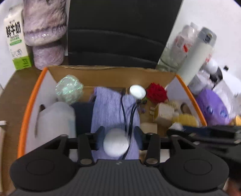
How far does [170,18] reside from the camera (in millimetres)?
194

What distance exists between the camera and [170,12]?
181mm

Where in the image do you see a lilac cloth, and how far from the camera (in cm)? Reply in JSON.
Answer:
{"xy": [108, 108], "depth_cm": 19.6}

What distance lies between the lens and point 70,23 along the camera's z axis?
0.196 metres

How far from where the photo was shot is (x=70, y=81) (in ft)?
0.625

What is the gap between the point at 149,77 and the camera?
268 millimetres

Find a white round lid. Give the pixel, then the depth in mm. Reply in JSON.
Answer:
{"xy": [138, 91], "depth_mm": 270}

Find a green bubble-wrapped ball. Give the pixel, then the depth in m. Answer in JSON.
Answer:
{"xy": [69, 89], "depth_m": 0.189}

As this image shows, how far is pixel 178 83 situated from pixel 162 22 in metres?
0.161

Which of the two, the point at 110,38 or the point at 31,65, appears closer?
the point at 110,38

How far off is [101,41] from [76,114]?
18.3 centimetres

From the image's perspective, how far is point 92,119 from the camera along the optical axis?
0.176 metres

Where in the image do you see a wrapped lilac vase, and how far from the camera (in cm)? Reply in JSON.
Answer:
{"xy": [45, 33], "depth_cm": 19.2}

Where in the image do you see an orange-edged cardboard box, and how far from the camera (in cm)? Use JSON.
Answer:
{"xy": [43, 90], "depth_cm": 17.5}

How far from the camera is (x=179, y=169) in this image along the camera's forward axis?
0.047 meters

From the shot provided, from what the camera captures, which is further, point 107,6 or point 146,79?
point 146,79

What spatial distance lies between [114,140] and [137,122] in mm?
70

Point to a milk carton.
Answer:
(15, 37)

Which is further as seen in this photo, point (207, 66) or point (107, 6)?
point (207, 66)

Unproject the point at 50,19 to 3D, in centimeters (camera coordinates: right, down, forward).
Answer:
(-16.2, -18.9, 17.4)

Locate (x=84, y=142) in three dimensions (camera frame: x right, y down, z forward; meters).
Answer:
(-0.028, 0.033, 0.082)

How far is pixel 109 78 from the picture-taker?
25.0 cm

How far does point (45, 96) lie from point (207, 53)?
17.35 inches
